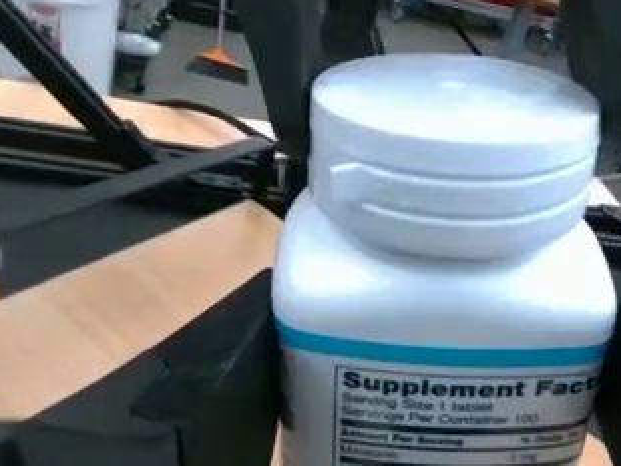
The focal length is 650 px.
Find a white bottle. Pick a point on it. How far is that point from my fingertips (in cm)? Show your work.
Where the fingertips would meet: at (427, 291), depth ≈ 10.9 cm
White bottle: at (444, 287), depth ≈ 8.1 cm
Forward = object depth − fingertip depth = 8.1 − 10.9 = -2.8 cm
Right of the fingertips ≈ -0.1 cm
Down from the fingertips ≈ -0.5 cm
Total distance = √(forward² + right² + down²) = √((-2.8)² + (-0.1)² + (-0.5)²) = 2.8 cm
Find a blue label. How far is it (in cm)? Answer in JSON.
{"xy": [303, 339], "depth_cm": 8.5}
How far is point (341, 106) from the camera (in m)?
0.08
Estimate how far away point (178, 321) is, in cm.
23.2
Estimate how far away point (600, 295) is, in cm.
8.4
